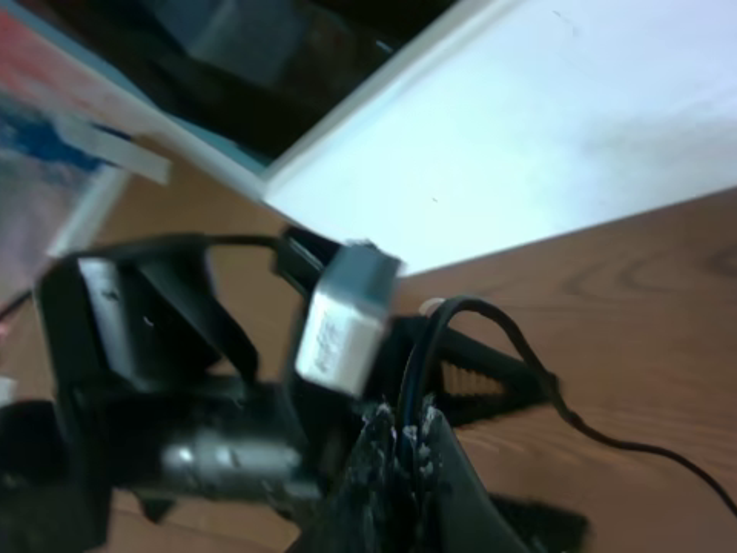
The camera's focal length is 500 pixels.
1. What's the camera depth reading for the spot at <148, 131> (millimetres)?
948 millimetres or so.
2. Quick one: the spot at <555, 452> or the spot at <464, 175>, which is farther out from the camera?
It would be the spot at <464, 175>.
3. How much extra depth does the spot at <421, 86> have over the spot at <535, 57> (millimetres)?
About 98 millimetres.
